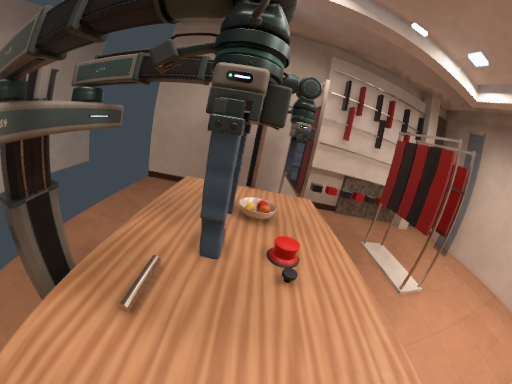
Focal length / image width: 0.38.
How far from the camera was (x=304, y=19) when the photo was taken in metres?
2.112

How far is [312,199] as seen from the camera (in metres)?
3.640

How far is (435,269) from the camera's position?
197.5 centimetres

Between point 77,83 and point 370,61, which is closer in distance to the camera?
point 77,83

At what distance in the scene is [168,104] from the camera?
308.3cm

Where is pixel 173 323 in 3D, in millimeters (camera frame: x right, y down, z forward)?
(-163, 260, 301)

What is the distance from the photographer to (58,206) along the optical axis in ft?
1.711

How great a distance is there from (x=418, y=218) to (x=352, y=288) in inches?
67.49

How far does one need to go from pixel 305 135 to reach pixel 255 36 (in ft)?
1.203

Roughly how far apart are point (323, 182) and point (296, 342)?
3472 mm

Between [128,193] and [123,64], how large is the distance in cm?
272.0

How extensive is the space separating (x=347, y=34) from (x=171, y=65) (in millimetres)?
3508

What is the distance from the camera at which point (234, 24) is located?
11.4cm

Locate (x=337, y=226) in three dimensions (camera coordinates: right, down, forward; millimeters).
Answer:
(1359, 575, 3024)

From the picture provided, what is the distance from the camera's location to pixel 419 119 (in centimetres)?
287.5

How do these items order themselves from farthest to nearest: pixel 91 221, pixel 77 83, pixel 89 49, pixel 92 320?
pixel 89 49 → pixel 91 221 → pixel 77 83 → pixel 92 320

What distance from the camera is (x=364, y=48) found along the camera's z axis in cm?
238.5

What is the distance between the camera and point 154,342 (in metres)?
0.246

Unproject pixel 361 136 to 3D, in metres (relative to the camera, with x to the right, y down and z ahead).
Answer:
(1.909, -1.004, 3.076)

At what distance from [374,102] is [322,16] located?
179.7 centimetres

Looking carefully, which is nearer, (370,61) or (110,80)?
(110,80)

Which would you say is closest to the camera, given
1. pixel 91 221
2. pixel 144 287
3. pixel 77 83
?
pixel 144 287

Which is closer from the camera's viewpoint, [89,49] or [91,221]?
[91,221]
